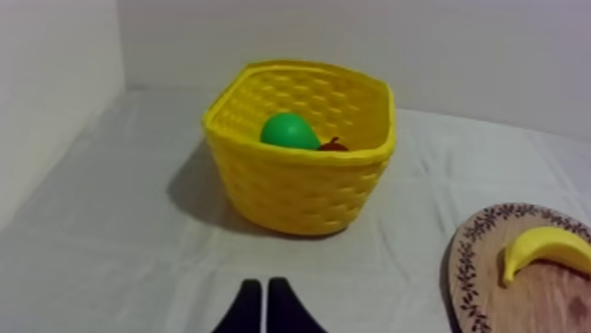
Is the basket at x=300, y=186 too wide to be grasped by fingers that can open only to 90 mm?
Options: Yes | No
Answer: Yes
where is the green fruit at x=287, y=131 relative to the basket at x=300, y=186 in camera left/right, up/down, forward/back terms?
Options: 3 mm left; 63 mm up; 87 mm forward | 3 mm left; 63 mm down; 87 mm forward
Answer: 3 mm left; 63 mm up; 87 mm forward
